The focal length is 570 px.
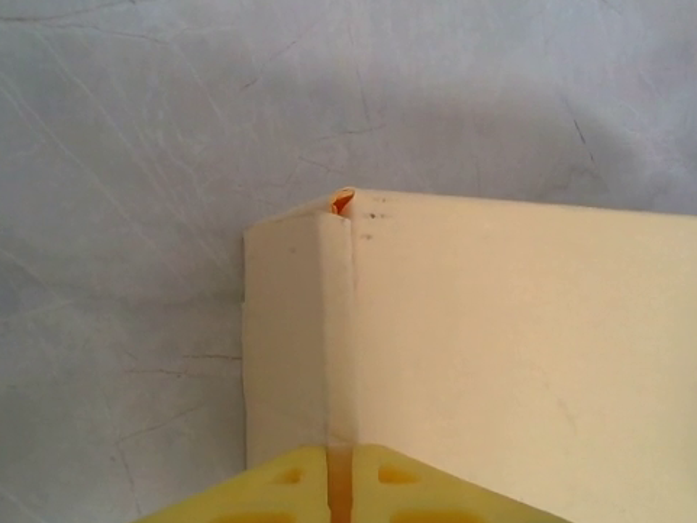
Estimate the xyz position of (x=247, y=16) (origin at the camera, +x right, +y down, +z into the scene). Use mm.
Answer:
(-23, -56, 129)

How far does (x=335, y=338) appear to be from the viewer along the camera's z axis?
0.319ft

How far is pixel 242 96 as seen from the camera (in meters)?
0.127

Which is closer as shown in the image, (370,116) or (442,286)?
(442,286)

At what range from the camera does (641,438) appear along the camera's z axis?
136 millimetres

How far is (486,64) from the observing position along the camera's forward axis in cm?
17.8

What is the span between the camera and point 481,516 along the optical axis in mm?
68

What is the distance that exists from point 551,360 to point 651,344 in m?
0.034

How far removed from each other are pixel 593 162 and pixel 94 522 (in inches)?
7.73

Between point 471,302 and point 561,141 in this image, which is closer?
point 471,302

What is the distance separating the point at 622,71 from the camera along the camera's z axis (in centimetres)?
23.0

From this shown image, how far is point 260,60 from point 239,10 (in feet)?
0.038

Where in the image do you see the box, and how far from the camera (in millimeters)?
(532, 333), 122 millimeters

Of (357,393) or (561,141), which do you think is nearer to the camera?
(357,393)

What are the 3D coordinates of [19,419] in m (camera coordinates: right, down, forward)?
(-0.058, 0.028, 0.099)

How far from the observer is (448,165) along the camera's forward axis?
0.167 meters

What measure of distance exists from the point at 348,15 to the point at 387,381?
95mm

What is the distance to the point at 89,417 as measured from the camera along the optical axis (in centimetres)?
10.6
